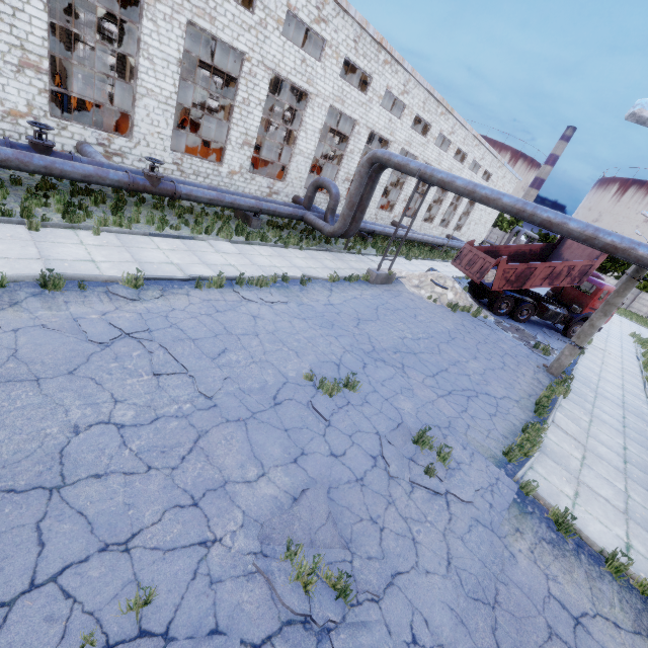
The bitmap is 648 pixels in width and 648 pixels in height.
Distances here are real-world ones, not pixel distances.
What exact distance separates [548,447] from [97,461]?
9.89 metres

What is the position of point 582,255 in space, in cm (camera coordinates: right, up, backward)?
(1475, 390, -1847)

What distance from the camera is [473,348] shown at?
12.7 meters

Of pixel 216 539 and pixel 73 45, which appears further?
pixel 73 45

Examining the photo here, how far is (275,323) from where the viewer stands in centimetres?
886

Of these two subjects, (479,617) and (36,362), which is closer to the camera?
(479,617)

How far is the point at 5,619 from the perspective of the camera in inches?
111

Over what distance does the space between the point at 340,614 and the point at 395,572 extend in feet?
3.35

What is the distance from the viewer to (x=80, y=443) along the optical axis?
169 inches

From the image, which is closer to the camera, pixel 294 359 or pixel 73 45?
pixel 294 359

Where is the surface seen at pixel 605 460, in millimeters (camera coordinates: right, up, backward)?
(7819, -3776, -8984)

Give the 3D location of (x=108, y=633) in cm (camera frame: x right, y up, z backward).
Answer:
(-197, -283, -297)

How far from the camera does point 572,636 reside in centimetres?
447

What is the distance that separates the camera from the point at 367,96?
70.7 feet

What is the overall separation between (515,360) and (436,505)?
9886 millimetres

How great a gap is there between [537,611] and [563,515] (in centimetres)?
212

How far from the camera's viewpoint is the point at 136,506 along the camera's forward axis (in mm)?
3910

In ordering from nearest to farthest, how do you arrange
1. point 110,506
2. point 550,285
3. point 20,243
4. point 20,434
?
point 110,506, point 20,434, point 20,243, point 550,285

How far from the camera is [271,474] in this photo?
16.2ft

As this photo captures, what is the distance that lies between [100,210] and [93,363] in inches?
324

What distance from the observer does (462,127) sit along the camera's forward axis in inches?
1210

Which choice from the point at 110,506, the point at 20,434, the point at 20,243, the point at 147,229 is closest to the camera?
the point at 110,506

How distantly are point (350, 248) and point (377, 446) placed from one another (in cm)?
1465
